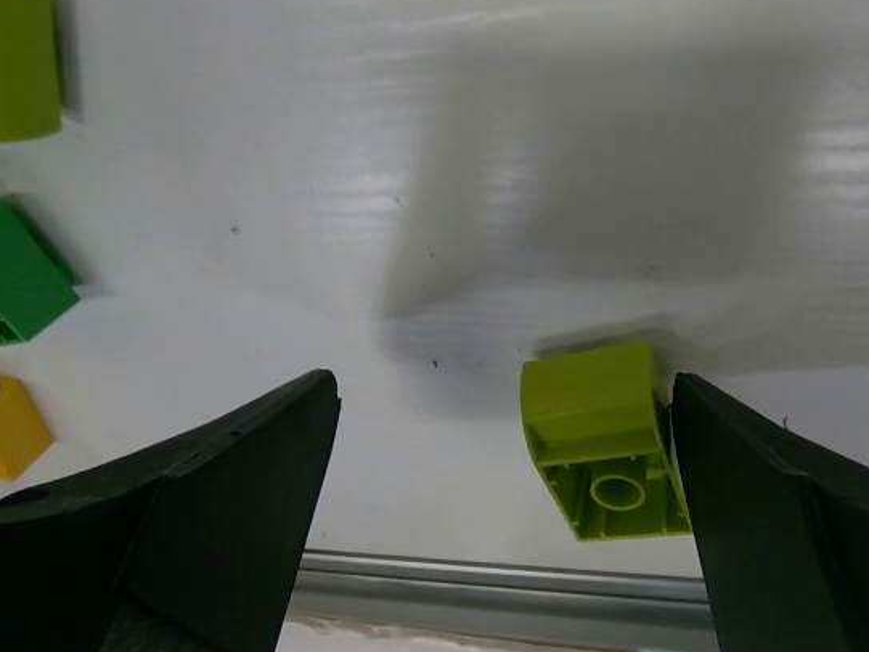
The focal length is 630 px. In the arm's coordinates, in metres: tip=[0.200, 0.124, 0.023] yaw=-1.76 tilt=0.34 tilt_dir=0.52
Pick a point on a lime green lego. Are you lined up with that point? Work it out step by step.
Lime green lego: at (596, 421)
Where the gripper would land: (515, 351)
Offset right in the picture ~ 0.023 m
Offset up in the picture ~ 0.001 m
Picture right, in the arm's axes = (cos(yaw), sin(yaw)) = (cos(-1.76), sin(-1.76)) = (-0.188, -0.982)
Picture up, in the arm's axes = (-sin(yaw), cos(yaw)) = (0.982, -0.188)
Move = offset right * picture right + offset up * picture up = 0.023 * (-0.188, -0.982) + 0.001 * (0.982, -0.188) = (-0.003, -0.023) m
New position = tip + move = (0.200, 0.124) + (-0.003, -0.023) = (0.197, 0.101) m
Distance to move = sqrt((-0.003)**2 + (-0.023)**2) = 0.023 m
Lined up (within 0.02 m)? 0.023 >= 0.02, so no
